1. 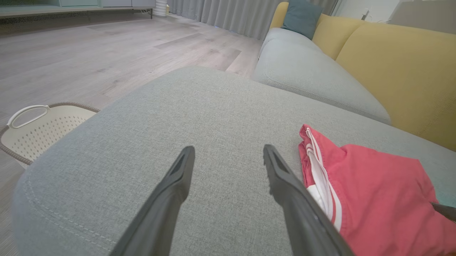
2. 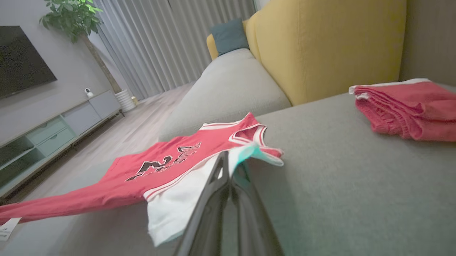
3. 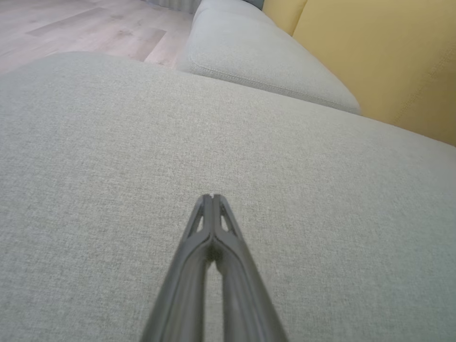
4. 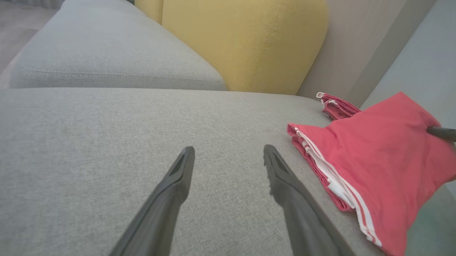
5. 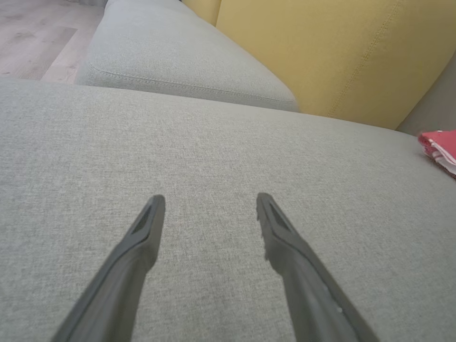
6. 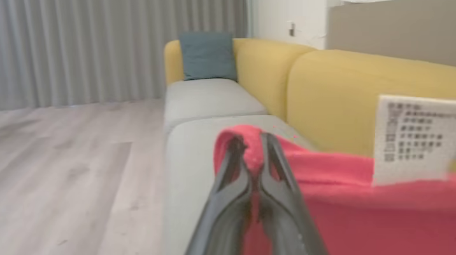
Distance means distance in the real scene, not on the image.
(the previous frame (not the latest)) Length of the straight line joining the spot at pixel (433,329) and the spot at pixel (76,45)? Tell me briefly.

Roughly 1983mm in a straight line.

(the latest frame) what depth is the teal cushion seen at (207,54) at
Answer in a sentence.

It's about 2611mm away.

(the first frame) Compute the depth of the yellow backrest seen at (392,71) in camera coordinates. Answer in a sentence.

The camera is 786mm from the yellow backrest seen at (392,71).

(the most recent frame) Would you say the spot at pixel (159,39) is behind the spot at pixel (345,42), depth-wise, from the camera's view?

Yes.

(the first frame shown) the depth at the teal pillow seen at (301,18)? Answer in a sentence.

I'd say 2278mm.

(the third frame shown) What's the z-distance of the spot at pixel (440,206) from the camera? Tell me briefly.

295mm, roughly.

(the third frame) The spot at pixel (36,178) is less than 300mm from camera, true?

Yes.

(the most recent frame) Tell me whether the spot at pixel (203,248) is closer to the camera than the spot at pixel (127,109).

Yes.

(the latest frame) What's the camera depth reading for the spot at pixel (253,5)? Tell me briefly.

Depth: 3148mm.

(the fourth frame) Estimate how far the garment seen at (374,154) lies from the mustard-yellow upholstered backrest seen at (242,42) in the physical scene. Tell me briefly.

~528mm

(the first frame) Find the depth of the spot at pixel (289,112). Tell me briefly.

About 359mm.

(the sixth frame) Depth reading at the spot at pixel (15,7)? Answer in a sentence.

It's about 3132mm away.

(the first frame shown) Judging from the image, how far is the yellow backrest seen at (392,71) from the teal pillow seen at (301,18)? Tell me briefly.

About 1973mm, straight-line.

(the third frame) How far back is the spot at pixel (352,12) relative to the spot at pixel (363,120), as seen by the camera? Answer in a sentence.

It's 490mm deeper.

